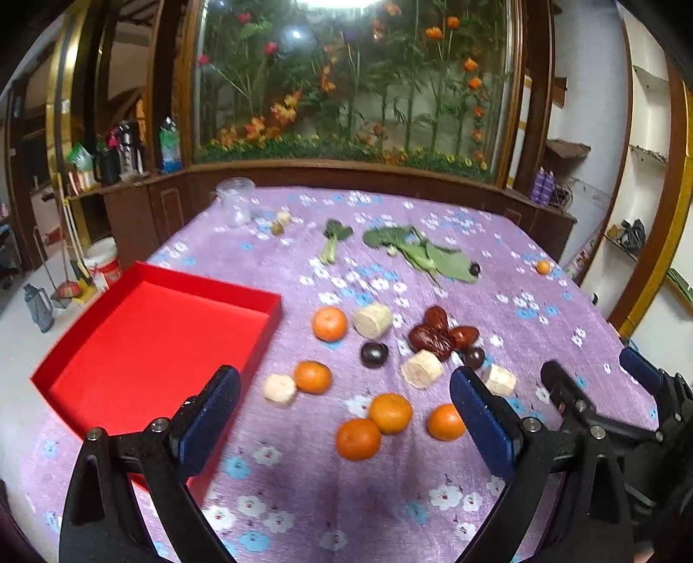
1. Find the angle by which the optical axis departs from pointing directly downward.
55°
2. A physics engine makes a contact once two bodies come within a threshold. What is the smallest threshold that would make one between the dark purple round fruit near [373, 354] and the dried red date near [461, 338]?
7 cm
